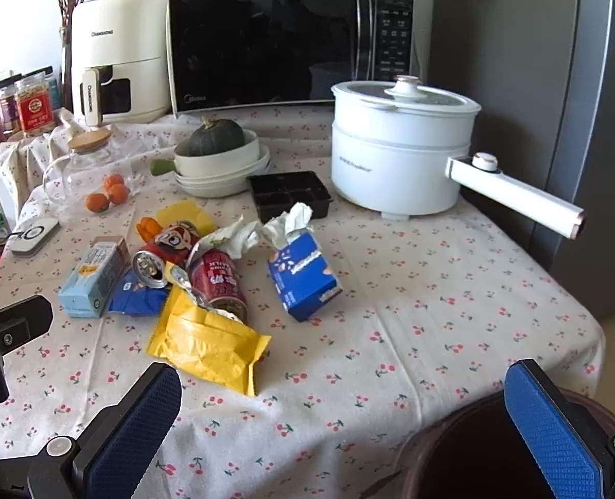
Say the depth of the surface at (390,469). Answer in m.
Around 0.308 metres.
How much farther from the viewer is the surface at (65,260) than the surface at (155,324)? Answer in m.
Around 0.096 metres.
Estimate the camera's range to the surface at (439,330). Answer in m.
Around 0.352 metres.
